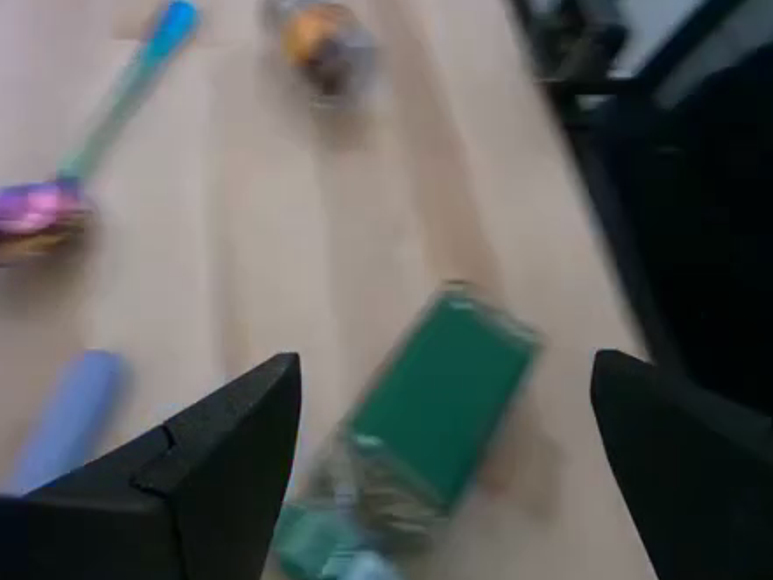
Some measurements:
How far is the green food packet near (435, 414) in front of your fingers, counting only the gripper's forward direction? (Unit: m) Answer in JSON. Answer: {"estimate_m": 0.056}
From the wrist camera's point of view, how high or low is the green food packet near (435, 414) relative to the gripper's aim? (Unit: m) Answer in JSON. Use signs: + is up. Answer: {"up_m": -0.046}
